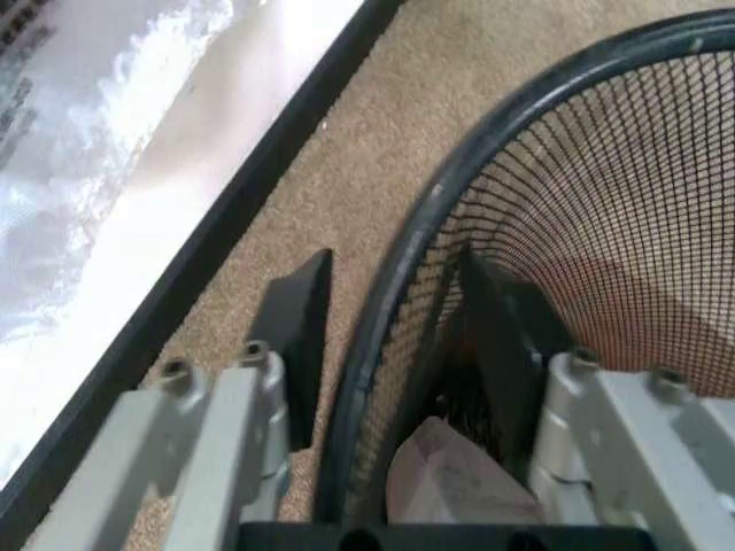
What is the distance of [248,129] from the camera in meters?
0.302

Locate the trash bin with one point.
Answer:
(573, 230)

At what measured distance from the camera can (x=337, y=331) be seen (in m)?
0.365

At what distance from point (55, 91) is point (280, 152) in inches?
9.22

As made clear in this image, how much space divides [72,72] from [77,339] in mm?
171

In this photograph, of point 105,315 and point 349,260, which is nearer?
point 105,315

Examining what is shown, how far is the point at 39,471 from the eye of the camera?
27.3 centimetres

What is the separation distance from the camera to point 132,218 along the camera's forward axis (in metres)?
0.244

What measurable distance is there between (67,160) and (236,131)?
0.538ft

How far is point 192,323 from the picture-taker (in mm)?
346

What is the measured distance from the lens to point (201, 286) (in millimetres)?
347

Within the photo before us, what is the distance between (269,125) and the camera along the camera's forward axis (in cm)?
32.3

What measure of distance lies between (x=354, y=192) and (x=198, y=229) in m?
0.156

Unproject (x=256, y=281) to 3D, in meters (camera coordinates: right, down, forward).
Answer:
(-0.106, 0.004, 0.362)

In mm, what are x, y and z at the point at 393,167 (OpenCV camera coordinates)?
(29, -88, 398)

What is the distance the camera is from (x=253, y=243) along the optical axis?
0.369 meters

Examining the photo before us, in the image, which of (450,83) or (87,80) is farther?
(450,83)

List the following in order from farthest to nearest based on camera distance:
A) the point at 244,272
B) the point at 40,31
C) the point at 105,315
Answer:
the point at 244,272 → the point at 105,315 → the point at 40,31
